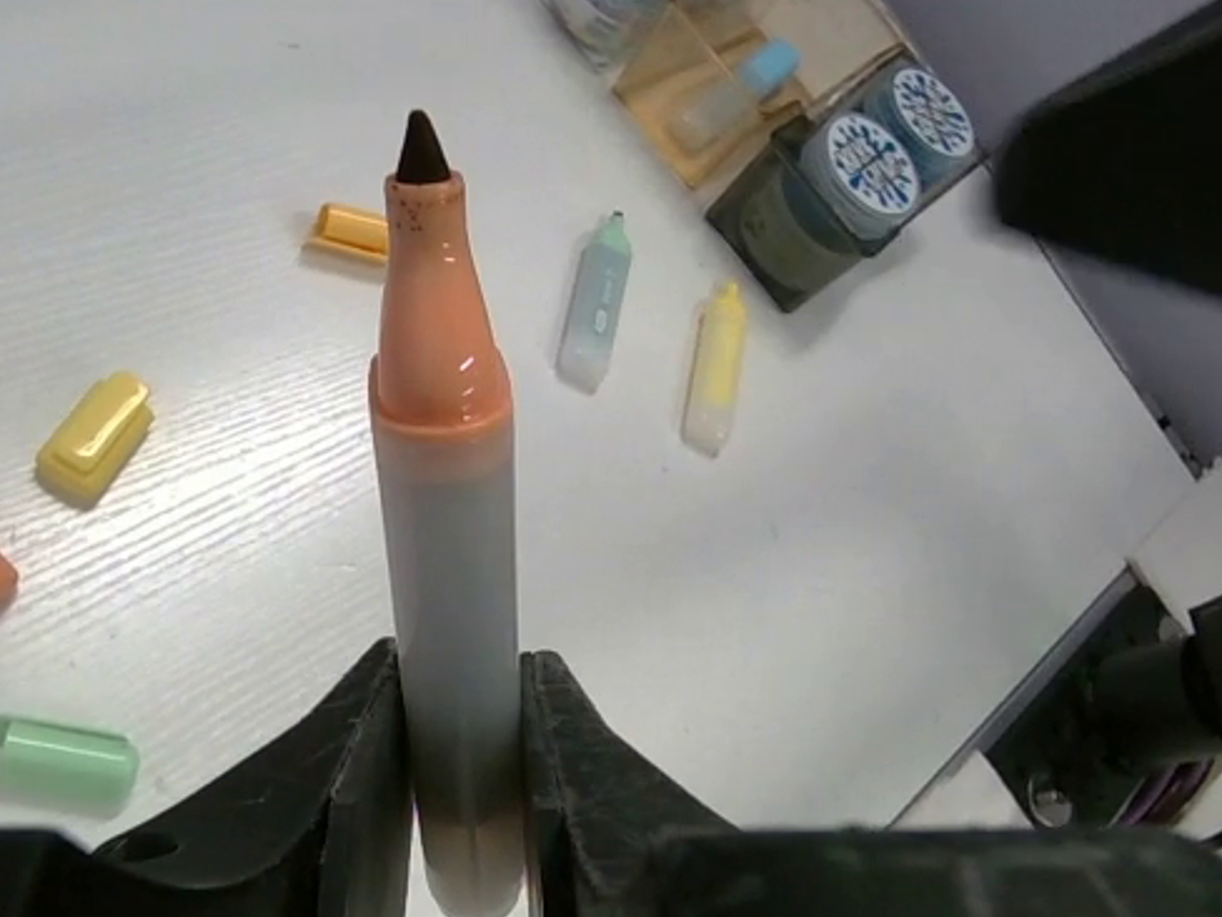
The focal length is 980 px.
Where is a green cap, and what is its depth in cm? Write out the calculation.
Pixel: (68, 767)
Edge pixels: (1, 756), (137, 778)
Size in the image = √((137 − 1)² + (778 − 756)²) = 138 px
Physical size ≈ 4.0 cm
Distance = focal length × physical size ÷ size in the image = 980 × 4.0 ÷ 138 = 28.4 cm
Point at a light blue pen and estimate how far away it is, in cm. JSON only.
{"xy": [604, 261], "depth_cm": 46.9}
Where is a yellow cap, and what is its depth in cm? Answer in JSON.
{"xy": [346, 231], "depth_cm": 40.6}
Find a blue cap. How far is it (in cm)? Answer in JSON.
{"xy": [777, 61], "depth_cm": 57.9}
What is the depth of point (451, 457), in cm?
9.3
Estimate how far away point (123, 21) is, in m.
0.409
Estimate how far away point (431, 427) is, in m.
0.091
